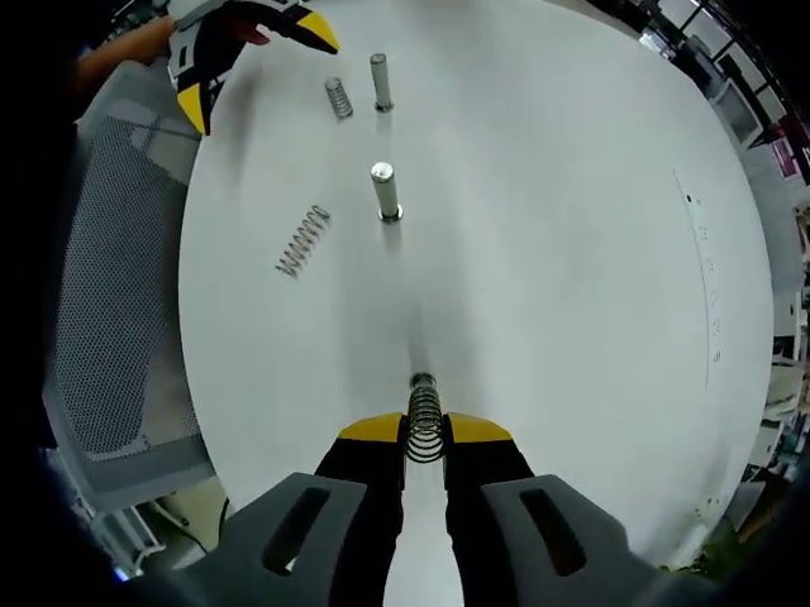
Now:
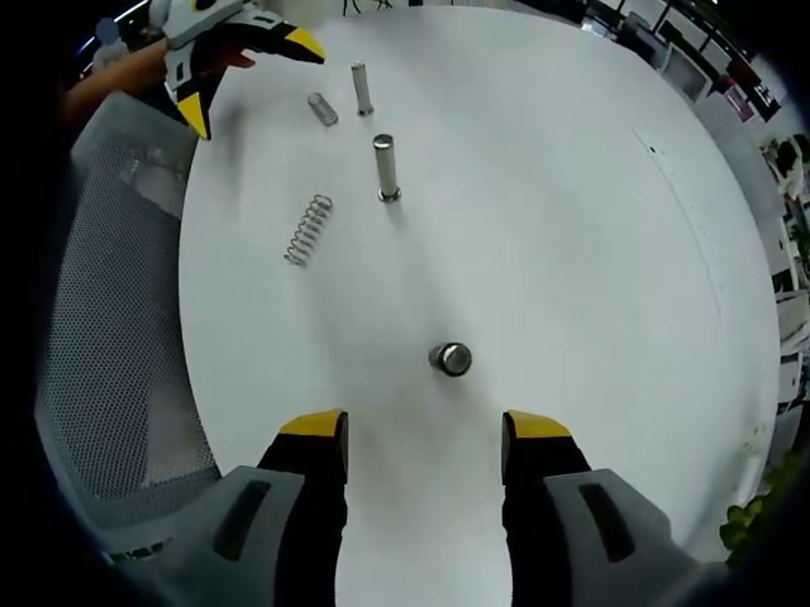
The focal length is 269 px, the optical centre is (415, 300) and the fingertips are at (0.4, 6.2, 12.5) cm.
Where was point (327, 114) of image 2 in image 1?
[342, 105]
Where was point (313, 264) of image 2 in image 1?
[305, 275]
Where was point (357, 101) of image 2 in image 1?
[375, 95]
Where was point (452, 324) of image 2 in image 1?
[436, 346]
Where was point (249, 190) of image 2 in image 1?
[253, 176]
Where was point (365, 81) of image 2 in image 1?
[385, 76]
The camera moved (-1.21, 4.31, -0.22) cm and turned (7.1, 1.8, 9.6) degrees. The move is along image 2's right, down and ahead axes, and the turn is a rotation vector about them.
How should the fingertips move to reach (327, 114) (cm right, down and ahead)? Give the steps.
Match in image 1: (342, 105)
Lens distortion: too large to triangulate
Estimated depth: about 19.9 cm
Right of the camera: about -8.3 cm
Down from the camera: about -17.6 cm
Offset = (right, down, depth) - fingertips = (-8.3, -17.6, 19.9) - (0.4, 6.2, 12.5) = (-8.7, -23.8, 7.4) cm
Between the fingers? no
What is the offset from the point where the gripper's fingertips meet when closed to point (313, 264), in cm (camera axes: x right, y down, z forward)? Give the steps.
Match in image 1: (305, 275)
Lens distortion: small
Corrected for the turn = (305, 275) rotated by (-7.1, -1.8, -9.6) degrees = (295, 328)
Disparity in y = 328 - 264 = 64 px
Pixels from centre = 328 - 300 = 28 px
Depth = (focal length * move down - pixels from centre * move ahead) / disparity = (269 * 4.31 - 28 * (-0.22)) / 64 = (1159.39 - (-6.16)) / 64 = 1165.55 / 64 = 18.2 cm
Right of the camera: about -7.3 cm
Down from the camera: about -2.6 cm
Offset = (right, down, depth) - fingertips = (-7.3, -2.6, 18.2) - (0.4, 6.2, 12.5) = (-7.7, -8.8, 5.7) cm
Between the fingers? no
